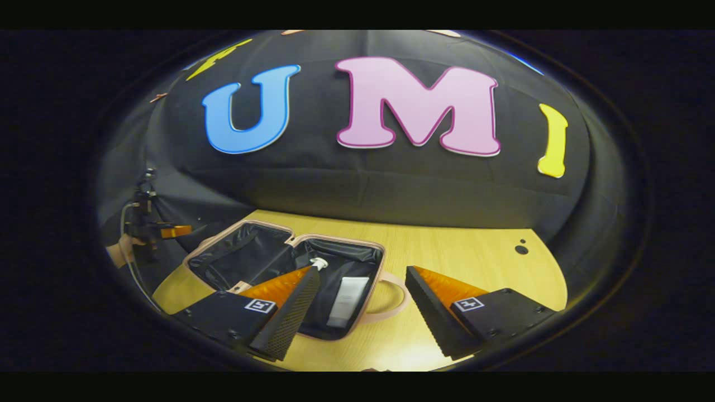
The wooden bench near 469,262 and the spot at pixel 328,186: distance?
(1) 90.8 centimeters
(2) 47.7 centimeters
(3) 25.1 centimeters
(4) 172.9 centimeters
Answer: (2) 47.7 centimeters
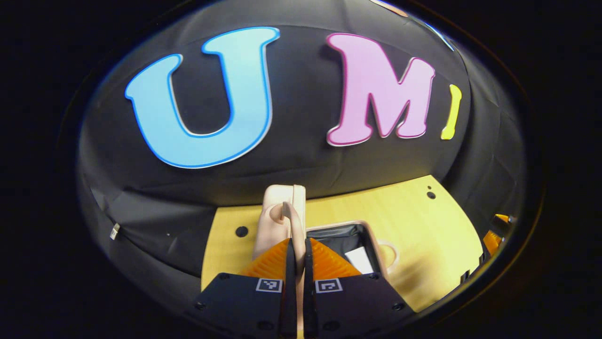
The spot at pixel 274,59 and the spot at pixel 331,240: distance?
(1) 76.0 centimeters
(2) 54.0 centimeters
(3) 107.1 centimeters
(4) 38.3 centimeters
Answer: (2) 54.0 centimeters
